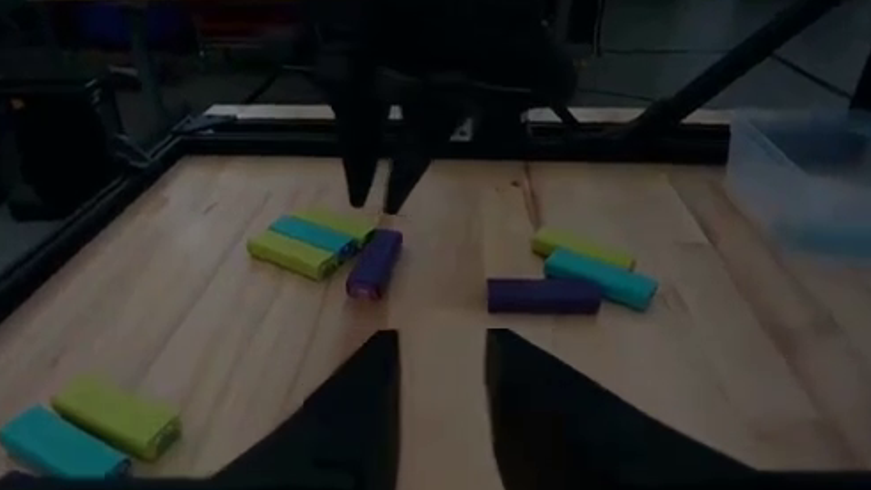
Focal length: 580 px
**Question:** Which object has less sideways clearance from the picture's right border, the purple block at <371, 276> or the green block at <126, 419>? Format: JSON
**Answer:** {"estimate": "the purple block"}

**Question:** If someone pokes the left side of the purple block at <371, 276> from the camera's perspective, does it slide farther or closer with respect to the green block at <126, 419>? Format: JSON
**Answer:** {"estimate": "farther"}

